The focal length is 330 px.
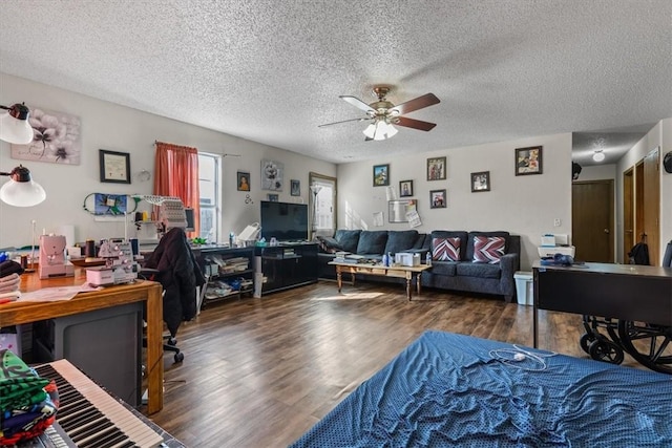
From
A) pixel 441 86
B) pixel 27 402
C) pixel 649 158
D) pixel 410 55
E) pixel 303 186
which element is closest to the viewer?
pixel 27 402

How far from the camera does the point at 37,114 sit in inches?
120

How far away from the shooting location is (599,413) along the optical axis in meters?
1.60

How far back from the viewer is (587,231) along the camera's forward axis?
7039 millimetres

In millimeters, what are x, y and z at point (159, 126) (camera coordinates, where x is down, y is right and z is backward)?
(-1205, -2183, -4031)

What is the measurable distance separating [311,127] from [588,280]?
137 inches

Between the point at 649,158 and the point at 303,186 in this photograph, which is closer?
the point at 649,158

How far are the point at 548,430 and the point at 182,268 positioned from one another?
7.51 ft

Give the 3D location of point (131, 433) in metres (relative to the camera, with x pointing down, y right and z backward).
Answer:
(0.43, -0.42, -0.67)

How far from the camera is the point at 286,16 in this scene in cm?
208

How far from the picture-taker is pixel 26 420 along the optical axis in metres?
0.56

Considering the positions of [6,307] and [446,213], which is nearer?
[6,307]

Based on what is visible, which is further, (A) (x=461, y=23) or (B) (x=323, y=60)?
(B) (x=323, y=60)

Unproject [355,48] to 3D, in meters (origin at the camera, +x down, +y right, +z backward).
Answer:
(-1.32, 0.15, -2.46)

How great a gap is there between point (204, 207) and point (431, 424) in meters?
4.13

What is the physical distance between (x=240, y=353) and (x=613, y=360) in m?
2.94

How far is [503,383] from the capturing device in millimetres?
1883

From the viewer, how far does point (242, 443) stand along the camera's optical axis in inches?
65.0

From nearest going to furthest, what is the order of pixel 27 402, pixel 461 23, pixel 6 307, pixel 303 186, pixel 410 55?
pixel 27 402 → pixel 6 307 → pixel 461 23 → pixel 410 55 → pixel 303 186

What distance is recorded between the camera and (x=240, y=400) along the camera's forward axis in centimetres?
204

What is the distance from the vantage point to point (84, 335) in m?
1.64

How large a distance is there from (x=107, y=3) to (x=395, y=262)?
4.22 metres

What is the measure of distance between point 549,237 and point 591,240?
3.22 metres
